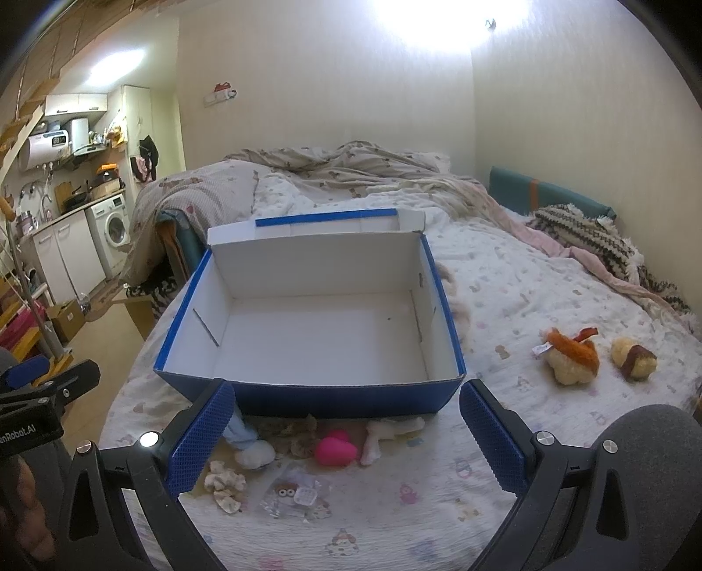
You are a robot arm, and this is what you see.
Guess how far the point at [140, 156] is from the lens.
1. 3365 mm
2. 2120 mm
2
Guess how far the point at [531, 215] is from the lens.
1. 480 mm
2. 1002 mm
2
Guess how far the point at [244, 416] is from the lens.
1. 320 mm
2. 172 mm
1
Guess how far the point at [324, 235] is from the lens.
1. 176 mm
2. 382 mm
2
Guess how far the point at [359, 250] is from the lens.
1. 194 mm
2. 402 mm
2
